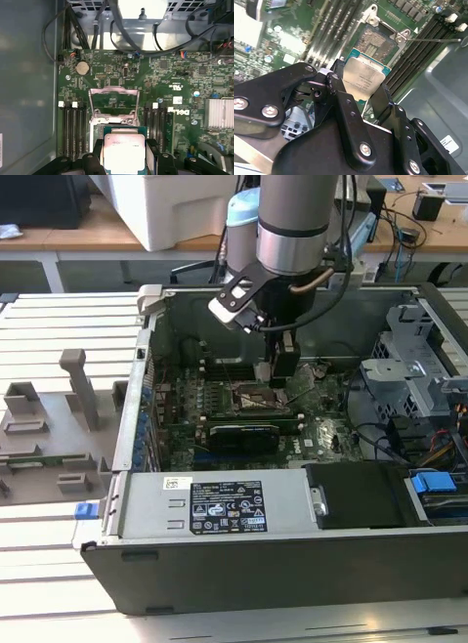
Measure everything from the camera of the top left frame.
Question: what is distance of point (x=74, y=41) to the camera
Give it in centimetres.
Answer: roughly 24.2 cm

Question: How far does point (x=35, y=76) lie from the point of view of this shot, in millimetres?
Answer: roughly 173 mm

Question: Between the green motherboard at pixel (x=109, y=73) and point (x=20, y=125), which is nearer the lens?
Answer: point (x=20, y=125)

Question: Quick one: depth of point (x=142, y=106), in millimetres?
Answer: roughly 223 mm

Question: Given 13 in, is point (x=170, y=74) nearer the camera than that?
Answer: yes

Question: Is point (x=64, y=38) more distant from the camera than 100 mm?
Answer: yes

